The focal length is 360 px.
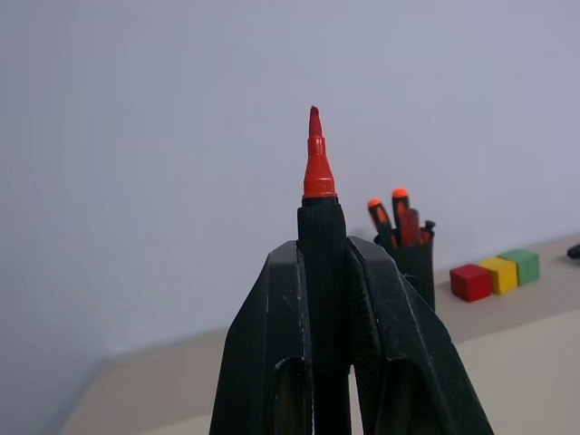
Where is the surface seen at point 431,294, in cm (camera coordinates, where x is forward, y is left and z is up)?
(51.7, -20.6, -11.1)

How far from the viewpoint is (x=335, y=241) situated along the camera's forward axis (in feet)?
0.300

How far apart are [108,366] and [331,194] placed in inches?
23.41

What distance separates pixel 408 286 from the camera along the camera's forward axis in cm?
7.3

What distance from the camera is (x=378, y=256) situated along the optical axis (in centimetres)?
8.2

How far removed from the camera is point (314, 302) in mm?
87

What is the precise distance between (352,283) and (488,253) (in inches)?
25.94

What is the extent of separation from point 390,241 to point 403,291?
1.429ft

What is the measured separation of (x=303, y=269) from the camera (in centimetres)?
8.2

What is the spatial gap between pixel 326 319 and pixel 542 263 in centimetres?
64.9

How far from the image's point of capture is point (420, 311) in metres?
0.067

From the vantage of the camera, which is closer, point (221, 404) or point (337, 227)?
point (221, 404)

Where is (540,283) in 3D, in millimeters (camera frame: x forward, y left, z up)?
(530, -376, -97)

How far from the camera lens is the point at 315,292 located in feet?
0.289

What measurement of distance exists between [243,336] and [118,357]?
61.0 centimetres

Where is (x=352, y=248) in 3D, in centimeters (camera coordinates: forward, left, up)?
(9.1, -1.6, -0.8)

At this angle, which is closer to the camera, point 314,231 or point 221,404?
point 221,404

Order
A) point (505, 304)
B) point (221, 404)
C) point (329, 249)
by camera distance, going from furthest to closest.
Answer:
point (505, 304)
point (329, 249)
point (221, 404)

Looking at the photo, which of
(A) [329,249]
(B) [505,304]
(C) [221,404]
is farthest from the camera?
(B) [505,304]

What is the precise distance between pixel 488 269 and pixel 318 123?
0.521 m

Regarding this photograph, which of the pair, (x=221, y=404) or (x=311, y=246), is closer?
(x=221, y=404)

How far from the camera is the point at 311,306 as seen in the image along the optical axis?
8.7 cm

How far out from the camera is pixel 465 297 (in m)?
0.528
